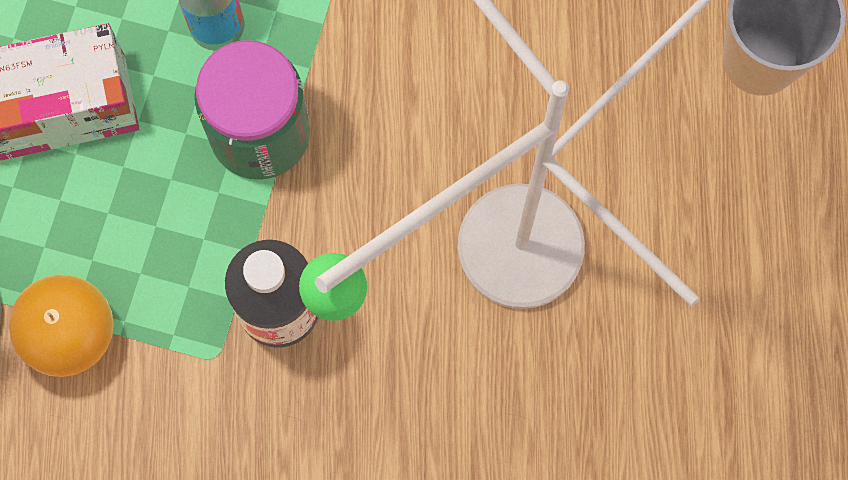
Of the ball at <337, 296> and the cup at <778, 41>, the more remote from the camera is the cup.
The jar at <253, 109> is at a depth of 1.30 metres.
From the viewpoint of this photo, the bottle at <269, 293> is 1.26 metres away.
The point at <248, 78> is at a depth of 1.31 metres.
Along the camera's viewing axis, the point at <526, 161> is 1.42 metres out.
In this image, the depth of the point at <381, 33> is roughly 1.44 metres.
